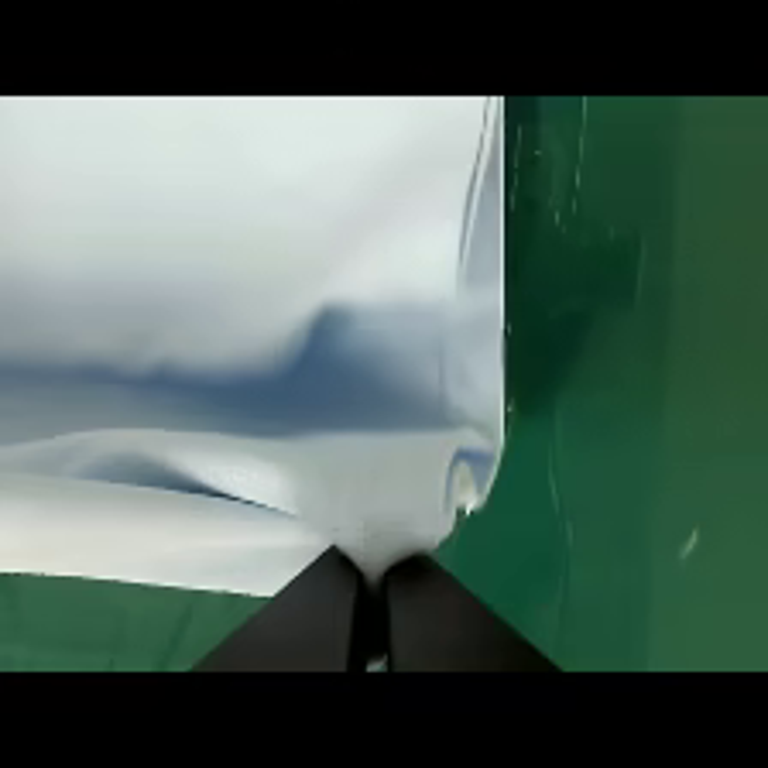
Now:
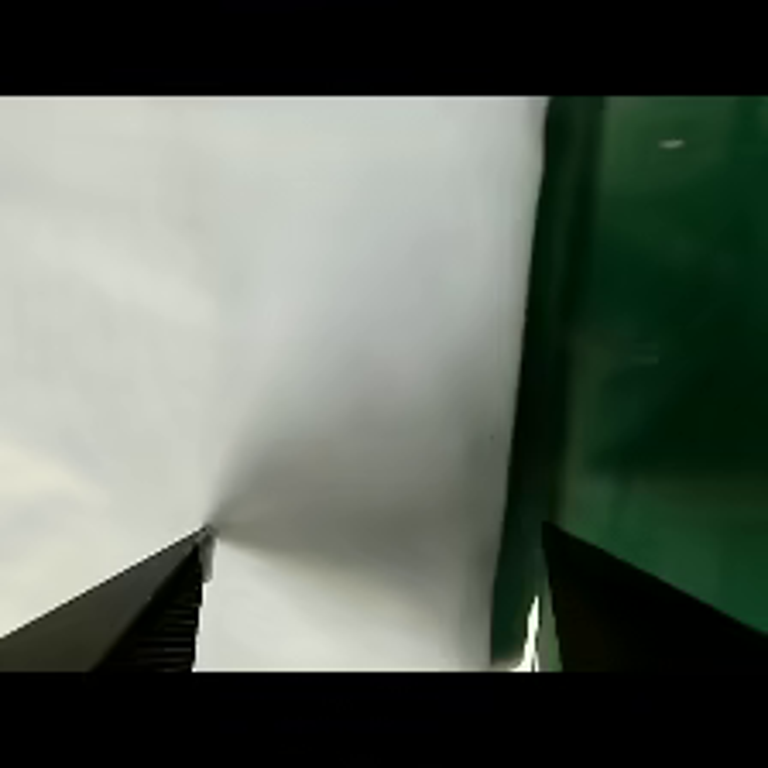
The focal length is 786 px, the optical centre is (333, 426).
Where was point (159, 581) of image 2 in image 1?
on the gripper
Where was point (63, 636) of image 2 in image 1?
on the gripper
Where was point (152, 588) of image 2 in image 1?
on the gripper
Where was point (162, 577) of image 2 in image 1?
on the gripper
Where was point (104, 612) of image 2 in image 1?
on the gripper
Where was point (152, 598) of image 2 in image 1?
on the gripper
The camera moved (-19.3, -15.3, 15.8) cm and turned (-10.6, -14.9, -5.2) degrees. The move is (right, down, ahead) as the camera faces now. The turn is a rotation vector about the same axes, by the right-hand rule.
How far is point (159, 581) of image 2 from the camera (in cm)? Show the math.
Match in image 1: it moves with the camera, so can't triangulate
Depth ≈ 13.5 cm
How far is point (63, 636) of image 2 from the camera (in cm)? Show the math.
Match in image 1: it moves with the camera, so can't triangulate
Depth ≈ 11.4 cm
